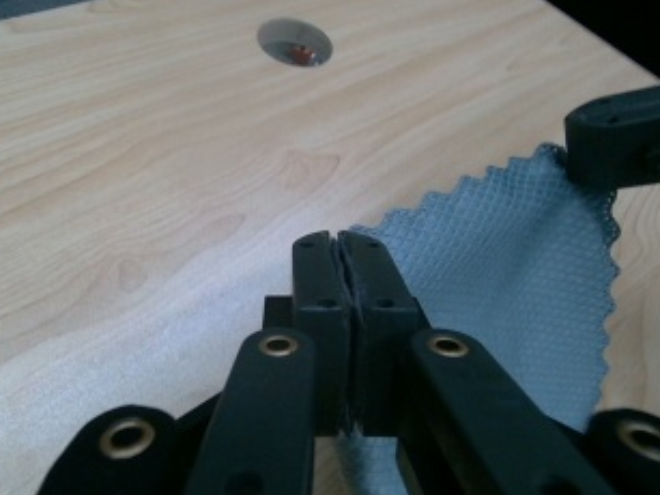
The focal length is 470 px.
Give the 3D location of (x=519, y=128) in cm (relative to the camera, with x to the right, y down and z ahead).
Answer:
(12.2, -7.7, 31.3)

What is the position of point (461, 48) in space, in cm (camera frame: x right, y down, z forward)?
(9.5, -14.5, 34.9)

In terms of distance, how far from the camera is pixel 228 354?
0.599ft

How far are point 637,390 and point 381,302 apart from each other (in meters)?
0.204

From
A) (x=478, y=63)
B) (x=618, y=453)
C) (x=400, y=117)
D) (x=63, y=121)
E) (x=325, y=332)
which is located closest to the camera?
(x=618, y=453)

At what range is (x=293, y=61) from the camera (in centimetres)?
29.1

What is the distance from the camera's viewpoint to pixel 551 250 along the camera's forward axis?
0.146m

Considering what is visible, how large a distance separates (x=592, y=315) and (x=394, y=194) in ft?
0.378

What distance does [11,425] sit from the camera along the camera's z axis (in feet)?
0.485

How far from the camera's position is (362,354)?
80mm

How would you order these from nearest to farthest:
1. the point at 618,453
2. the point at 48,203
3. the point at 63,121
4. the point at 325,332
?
the point at 618,453 < the point at 325,332 < the point at 48,203 < the point at 63,121

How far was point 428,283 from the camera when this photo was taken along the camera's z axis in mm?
123

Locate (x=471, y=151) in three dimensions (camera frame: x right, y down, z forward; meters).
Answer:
(0.084, -0.057, 0.288)

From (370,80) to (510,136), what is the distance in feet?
0.313

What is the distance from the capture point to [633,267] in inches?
10.63

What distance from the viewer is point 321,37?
0.312 metres

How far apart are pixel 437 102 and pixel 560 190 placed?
7.09 inches

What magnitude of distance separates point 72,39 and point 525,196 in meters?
0.252

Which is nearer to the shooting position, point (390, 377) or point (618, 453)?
point (618, 453)

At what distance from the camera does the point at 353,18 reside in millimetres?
334

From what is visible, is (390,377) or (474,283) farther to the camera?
(474,283)

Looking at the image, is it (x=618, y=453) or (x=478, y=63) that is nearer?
(x=618, y=453)

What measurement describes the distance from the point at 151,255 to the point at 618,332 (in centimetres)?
22.6
